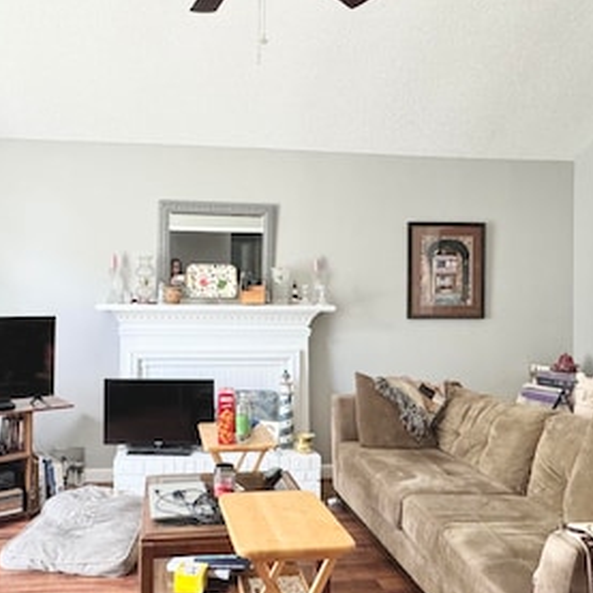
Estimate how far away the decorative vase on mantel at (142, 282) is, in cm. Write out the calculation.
Edge pixels: (142, 254), (142, 303)
Physical span ≈ 37.1 cm
Apparent span = 303 - 254 = 49 px
Focal length ≈ 610 px
Depth = focal length · physical span / apparent span = 610 · 37.1 / 49 = 461.9 cm
